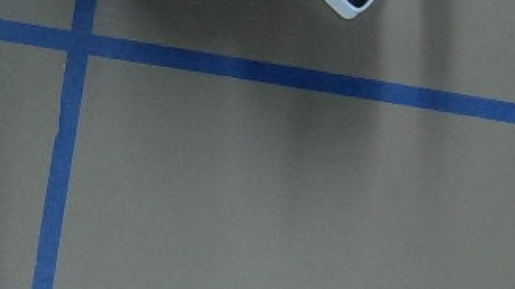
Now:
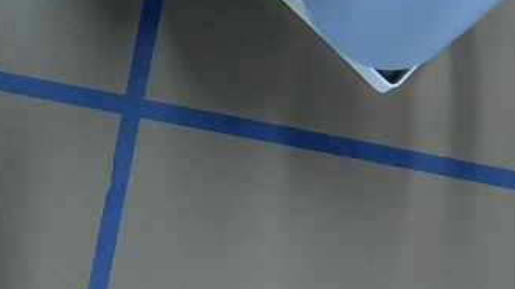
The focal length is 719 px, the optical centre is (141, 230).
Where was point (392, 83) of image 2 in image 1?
[358, 7]
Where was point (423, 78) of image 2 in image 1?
[391, 0]
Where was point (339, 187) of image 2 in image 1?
[304, 123]
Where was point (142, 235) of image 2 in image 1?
[94, 181]
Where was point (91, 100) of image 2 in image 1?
[33, 37]
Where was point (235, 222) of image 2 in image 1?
[194, 165]
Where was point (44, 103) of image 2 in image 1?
out of view
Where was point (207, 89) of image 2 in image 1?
[159, 21]
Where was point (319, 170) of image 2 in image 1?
[282, 105]
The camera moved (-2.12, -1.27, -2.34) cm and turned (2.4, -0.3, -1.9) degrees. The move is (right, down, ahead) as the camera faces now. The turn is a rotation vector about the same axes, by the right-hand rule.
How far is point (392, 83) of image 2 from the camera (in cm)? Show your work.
In image 1: (358, 7)
Lens distortion: small
With the camera's turn undone = (358, 7) rotated by (-2.4, 0.3, 1.9) degrees = (366, 47)
Parallax in y = 47 - 83 = -36 px
Pixels from centre = 47 - 230 = -183 px
Depth = (focal length * move down - pixels from centre * move ahead) / parallax = (719 * (-1.27) - (-183) * (-2.34)) / (-36) = (-913.13 - 428.22) / (-36) = -1341.35 / (-36) = 37.3 cm
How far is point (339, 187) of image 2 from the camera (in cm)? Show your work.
In image 1: (304, 123)
Lens distortion: small
With the camera's turn undone = (304, 123) rotated by (-2.4, 0.3, 1.9) degrees = (310, 159)
Parallax in x = 310 - 339 = -29 px
Pixels from centre = 310 - 141 = 169 px
Depth = (focal length * move right - pixels from centre * move ahead) / parallax = (719 * (-2.12) - 169 * (-2.34)) / (-29) = (-1524.28 - (-395.46)) / (-29) = -1128.82 / (-29) = 38.9 cm
